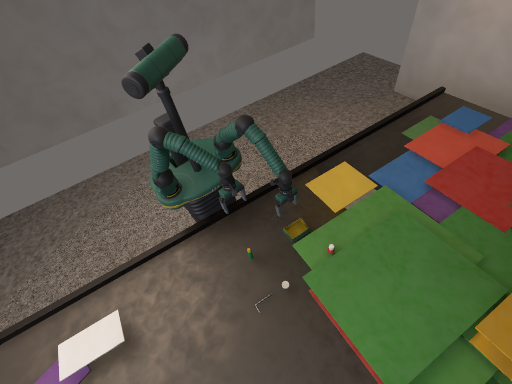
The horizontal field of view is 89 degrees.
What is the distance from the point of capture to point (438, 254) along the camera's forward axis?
1184 millimetres

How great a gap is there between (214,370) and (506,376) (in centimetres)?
110.7

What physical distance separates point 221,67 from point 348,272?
14.589ft

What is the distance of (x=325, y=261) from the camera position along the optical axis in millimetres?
1240

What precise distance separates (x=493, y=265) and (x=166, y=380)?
4.984 feet

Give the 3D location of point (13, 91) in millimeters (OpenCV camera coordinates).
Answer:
(-3186, -1320, 3388)

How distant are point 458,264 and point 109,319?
5.340 feet

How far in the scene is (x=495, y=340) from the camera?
904mm

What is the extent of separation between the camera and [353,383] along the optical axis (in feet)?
3.32

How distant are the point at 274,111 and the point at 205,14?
6.264 feet

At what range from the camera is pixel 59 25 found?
3235 mm

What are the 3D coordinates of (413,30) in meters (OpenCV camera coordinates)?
(1.863, -1.910, 3.051)

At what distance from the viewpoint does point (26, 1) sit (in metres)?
2.97

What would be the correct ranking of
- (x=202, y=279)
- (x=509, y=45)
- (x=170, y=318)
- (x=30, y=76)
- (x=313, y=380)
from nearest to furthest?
(x=313, y=380) < (x=170, y=318) < (x=202, y=279) < (x=509, y=45) < (x=30, y=76)

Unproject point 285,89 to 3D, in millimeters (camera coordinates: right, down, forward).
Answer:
(470, -1634, 4111)

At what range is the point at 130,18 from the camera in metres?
3.55

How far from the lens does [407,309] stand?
1.06m

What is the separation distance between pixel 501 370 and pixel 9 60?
5069mm

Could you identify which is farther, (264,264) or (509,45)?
(509,45)

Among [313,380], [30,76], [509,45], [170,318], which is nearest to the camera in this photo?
[313,380]

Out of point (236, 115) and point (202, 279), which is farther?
point (236, 115)

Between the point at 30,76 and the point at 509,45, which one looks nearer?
the point at 509,45

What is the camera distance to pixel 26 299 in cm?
237.3
